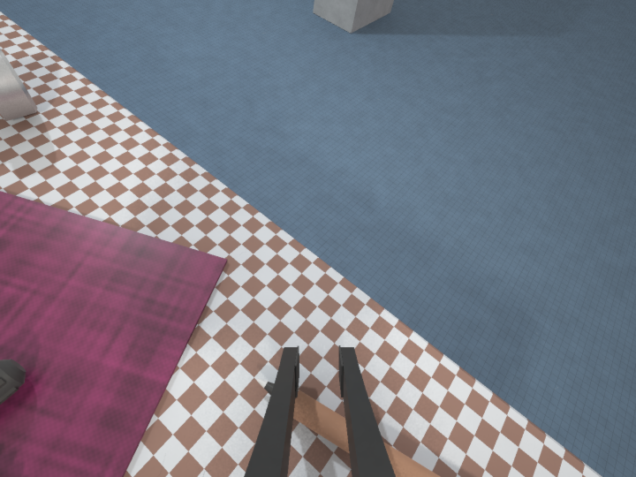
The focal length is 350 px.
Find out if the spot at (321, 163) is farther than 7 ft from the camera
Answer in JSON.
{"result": false}
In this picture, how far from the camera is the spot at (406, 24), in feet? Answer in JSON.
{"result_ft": 6.7}
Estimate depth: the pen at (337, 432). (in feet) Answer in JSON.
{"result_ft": 0.5}
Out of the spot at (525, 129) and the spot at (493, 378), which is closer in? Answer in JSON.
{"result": "spot at (493, 378)"}
